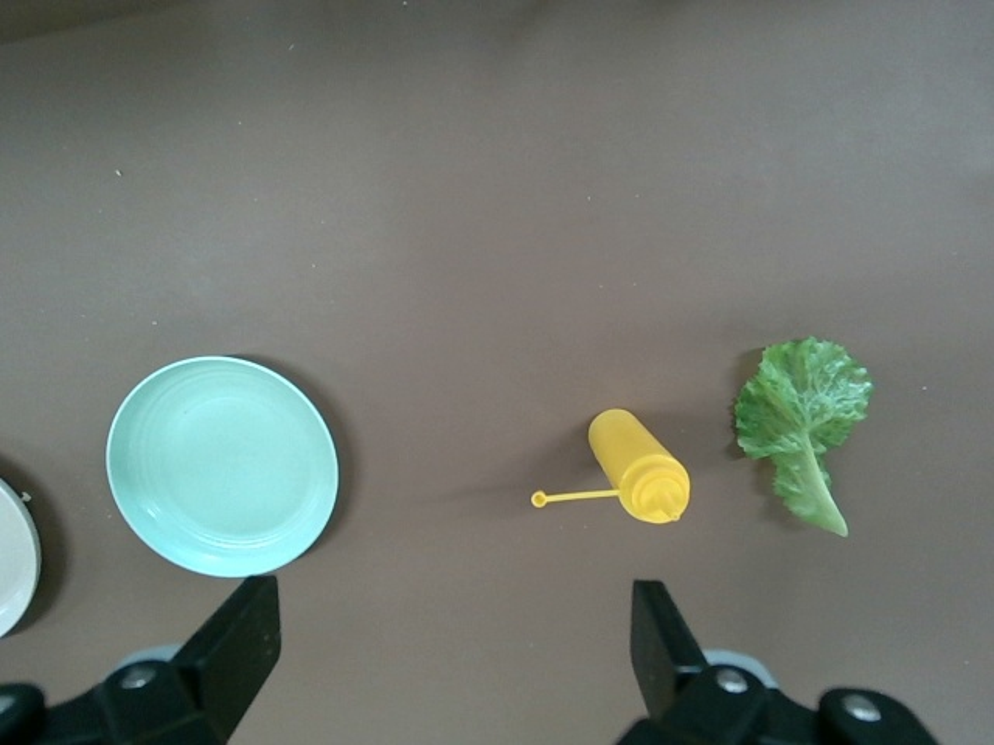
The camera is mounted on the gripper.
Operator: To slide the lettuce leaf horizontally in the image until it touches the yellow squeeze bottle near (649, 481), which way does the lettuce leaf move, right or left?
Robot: left
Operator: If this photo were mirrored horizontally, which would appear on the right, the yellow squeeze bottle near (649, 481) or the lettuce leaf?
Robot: the yellow squeeze bottle
